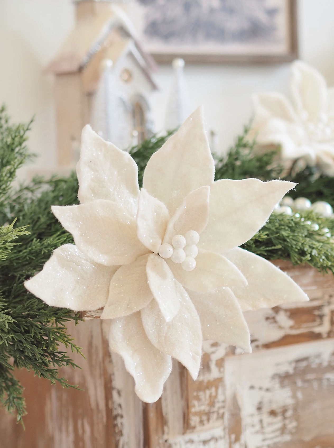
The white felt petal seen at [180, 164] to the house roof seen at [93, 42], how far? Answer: 16.0 in
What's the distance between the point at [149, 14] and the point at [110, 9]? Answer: 5.3 in
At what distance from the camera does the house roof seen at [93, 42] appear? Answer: 33.2 in
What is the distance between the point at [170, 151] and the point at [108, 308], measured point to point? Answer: 5.2 in
